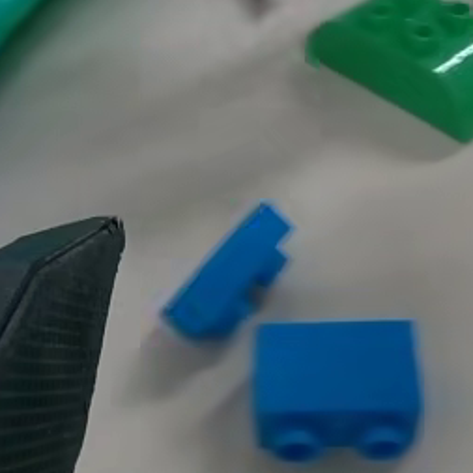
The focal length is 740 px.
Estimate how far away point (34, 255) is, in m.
0.08
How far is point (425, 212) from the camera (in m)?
0.19
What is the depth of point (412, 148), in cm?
20.7
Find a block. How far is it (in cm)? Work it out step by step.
Position in the image: (333, 384)
Edge pixels: (255, 394), (419, 387)
Apparent span = √((419 - 255)² + (394 - 387)²) = 164 px
True span ≈ 3.0 cm
Distance = focal length × true span / apparent span = 740 × 3.0 / 164 = 13.5 cm
